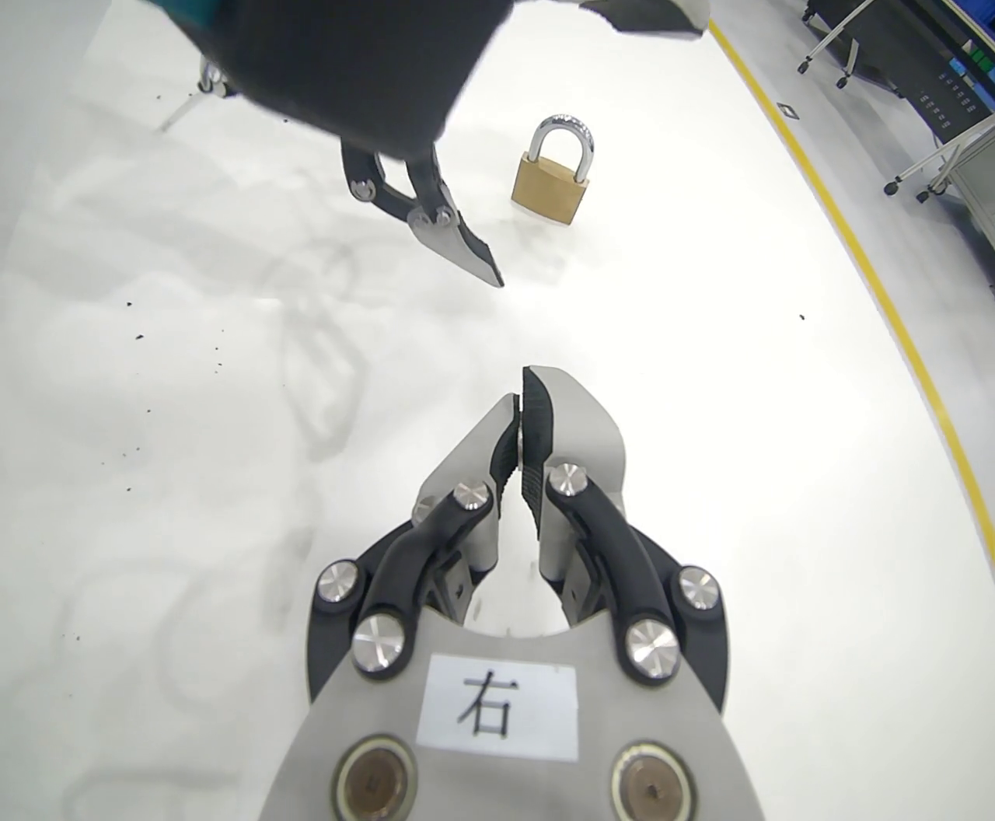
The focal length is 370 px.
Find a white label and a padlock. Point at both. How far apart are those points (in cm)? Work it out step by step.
White label: at (499, 706), depth ≈ 4.9 cm
Padlock: at (552, 182), depth ≈ 23.0 cm
Gap in the image plane ≈ 17.7 cm
Depth gap = 23.0 − 4.9 = 18.1 cm
Straight-line distance = √(gap in the image plane² + depth gap²) = √(17.7² + 18.1²) = 25.3 cm
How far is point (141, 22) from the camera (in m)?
0.256
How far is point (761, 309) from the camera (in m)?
0.259
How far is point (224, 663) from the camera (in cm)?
13.6
